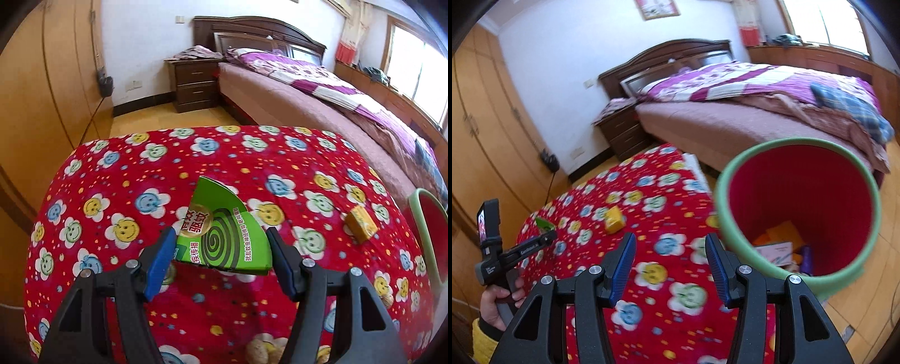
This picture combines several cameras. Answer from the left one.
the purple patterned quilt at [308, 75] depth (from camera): 47.1 in
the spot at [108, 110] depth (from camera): 48.3 in
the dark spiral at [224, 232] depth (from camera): 4.5 in
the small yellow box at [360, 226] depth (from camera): 5.5 in
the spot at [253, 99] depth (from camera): 41.2 in
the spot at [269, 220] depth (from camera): 6.5 in
